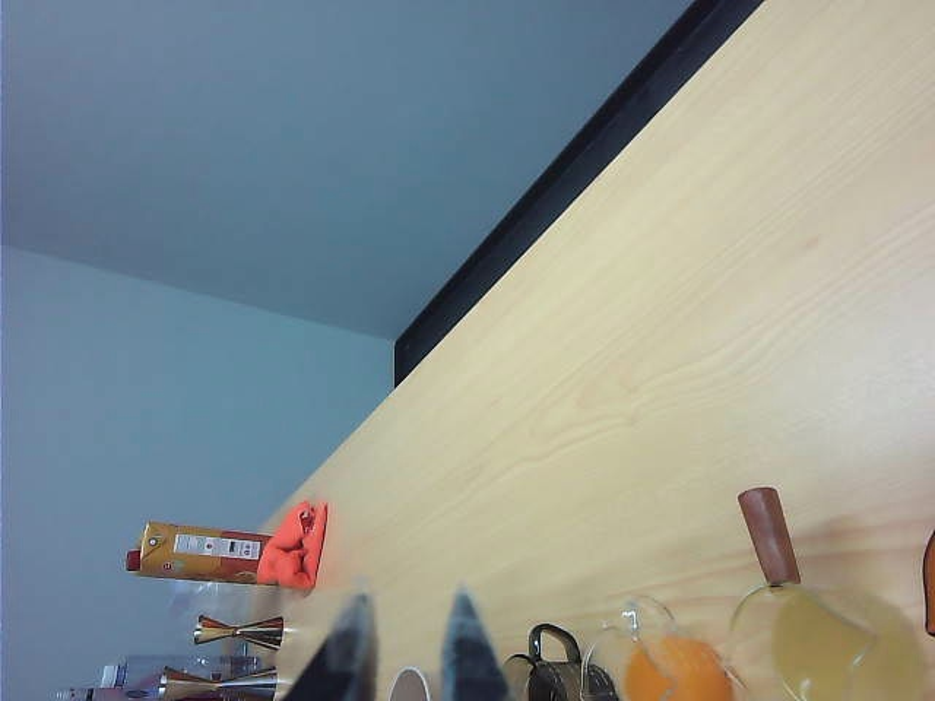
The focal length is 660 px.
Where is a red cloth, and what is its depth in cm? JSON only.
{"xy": [289, 558], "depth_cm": 101.0}
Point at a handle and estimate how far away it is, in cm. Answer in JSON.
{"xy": [761, 504], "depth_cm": 32.1}
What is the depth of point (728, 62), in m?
0.472
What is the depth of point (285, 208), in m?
2.002
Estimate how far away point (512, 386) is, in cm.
62.9
